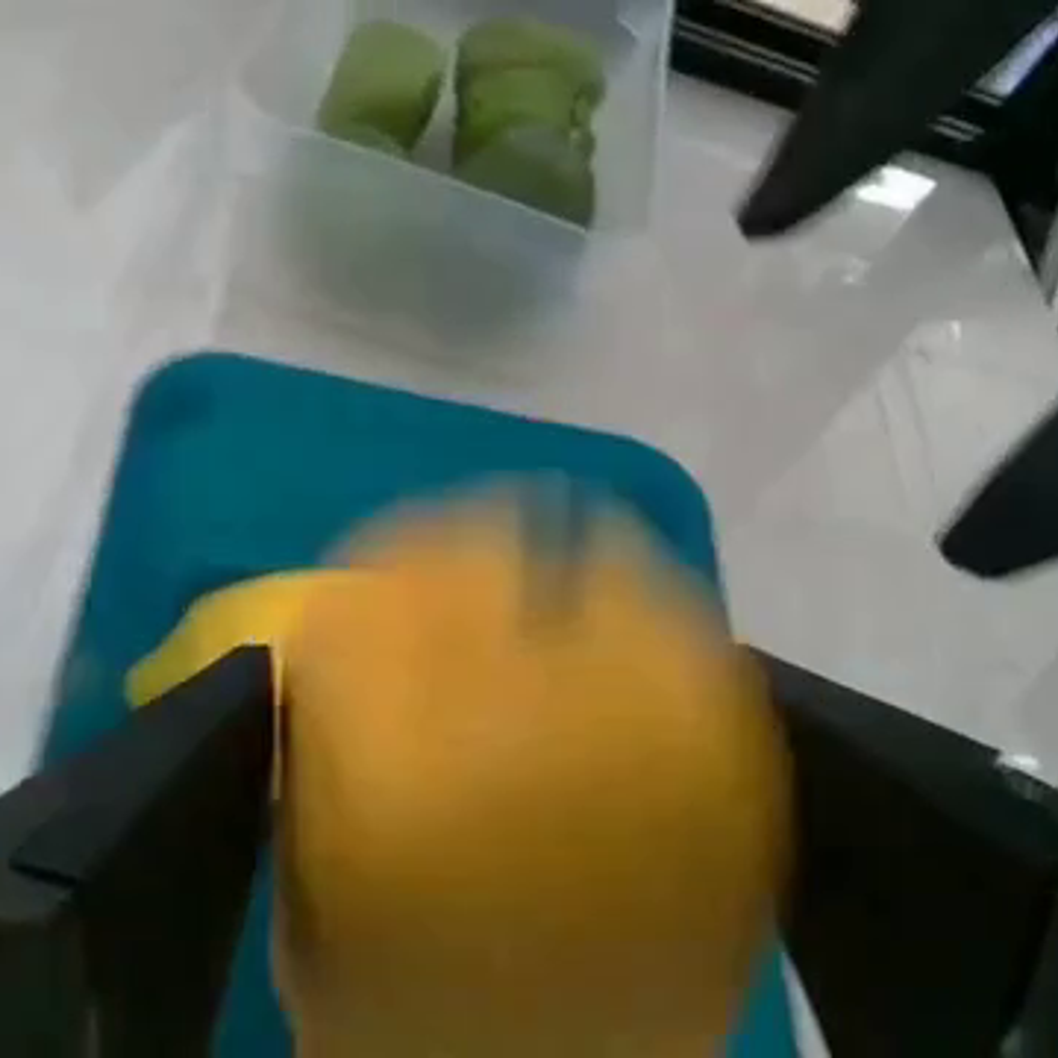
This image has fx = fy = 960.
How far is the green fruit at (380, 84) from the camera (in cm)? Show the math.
Actual span ≈ 3.9 cm
Edge pixels: (336, 69), (433, 102)
Apparent span = √((433 - 336)² + (102 - 69)²) = 102 px
Distance from the camera = focal length × actual span / apparent span = 960 × 3.9 / 102 = 36.7 cm
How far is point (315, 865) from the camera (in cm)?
8.1
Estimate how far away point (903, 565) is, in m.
0.326
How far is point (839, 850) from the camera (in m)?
0.080
